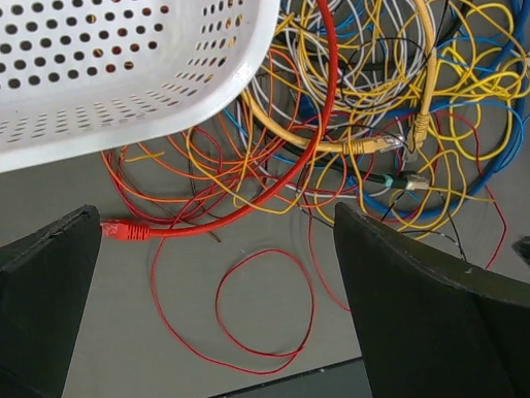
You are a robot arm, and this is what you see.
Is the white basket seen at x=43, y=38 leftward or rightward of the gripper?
With the gripper as reference, the white basket seen at x=43, y=38 sits to the left.

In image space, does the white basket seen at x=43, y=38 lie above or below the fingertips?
In the shot, the white basket seen at x=43, y=38 is above the fingertips.

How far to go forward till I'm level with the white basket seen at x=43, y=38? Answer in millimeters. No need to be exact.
In the gripper's forward direction, the gap from the tips to the white basket seen at x=43, y=38 measures 138 mm.

